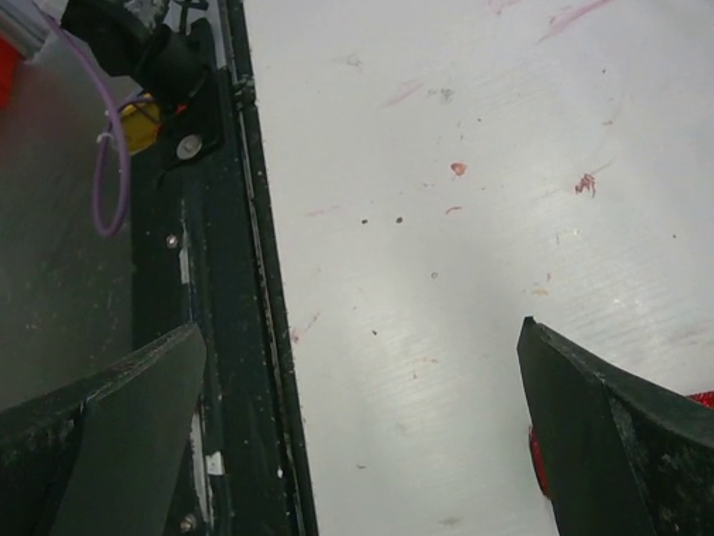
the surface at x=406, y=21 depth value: 0.50 m
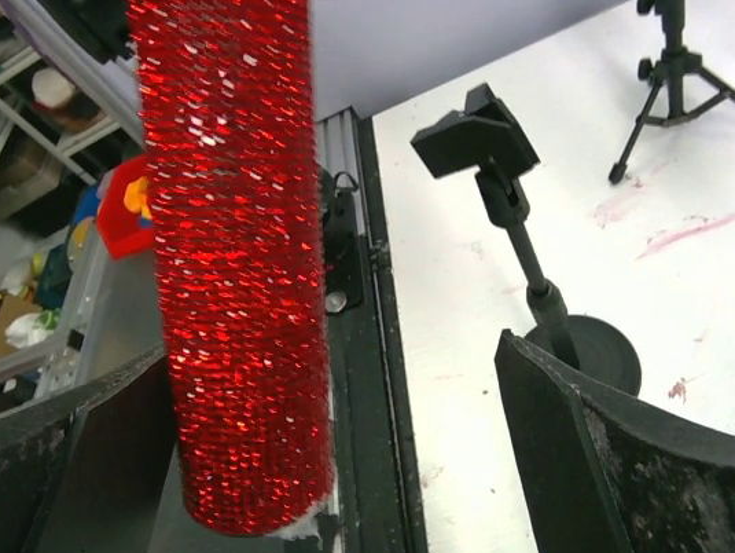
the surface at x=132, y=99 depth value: 0.76 m
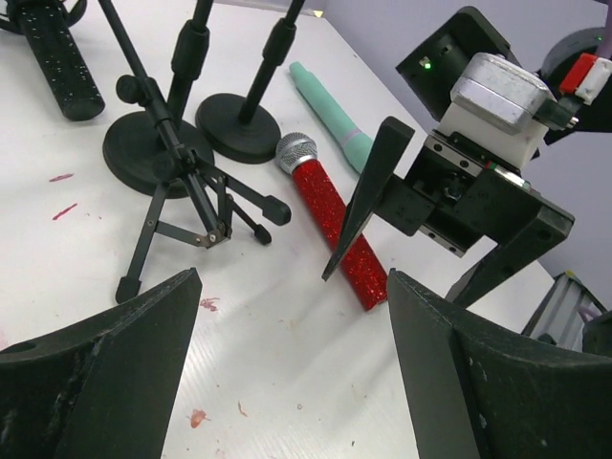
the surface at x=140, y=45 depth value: 0.48 m
